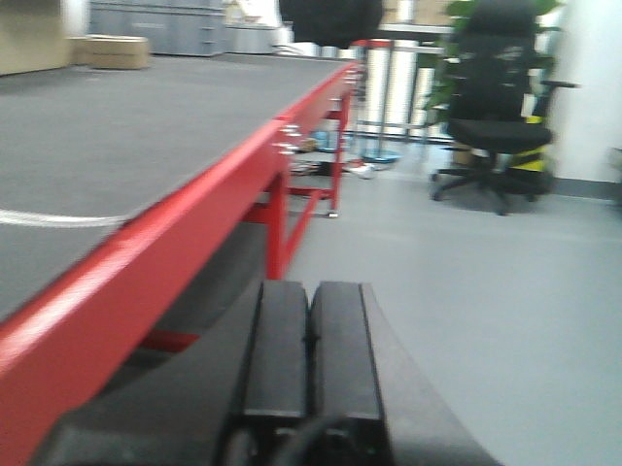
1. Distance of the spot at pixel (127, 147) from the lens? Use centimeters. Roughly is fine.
Approximately 76 cm.
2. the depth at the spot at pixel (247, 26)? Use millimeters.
It's roughly 2563 mm from the lens.
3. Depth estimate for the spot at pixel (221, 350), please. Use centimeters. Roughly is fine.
The depth is 9 cm.
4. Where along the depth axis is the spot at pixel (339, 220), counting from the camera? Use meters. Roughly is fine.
2.49 m from the camera.
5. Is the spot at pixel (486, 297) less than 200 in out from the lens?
yes
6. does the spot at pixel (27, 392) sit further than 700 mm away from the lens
no
